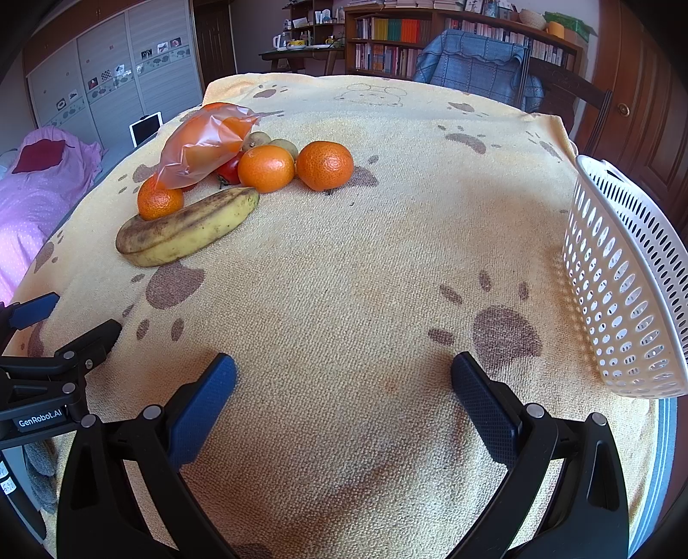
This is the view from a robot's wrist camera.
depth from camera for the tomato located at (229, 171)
17.9 cm, roughly.
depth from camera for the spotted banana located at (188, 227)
13.5 cm, roughly.
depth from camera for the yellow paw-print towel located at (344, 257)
14.7 cm, roughly.
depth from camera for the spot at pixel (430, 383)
10.5 cm, roughly.
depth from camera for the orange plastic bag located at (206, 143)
13.4 cm, roughly.
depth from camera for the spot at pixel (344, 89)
34.4 cm, roughly.
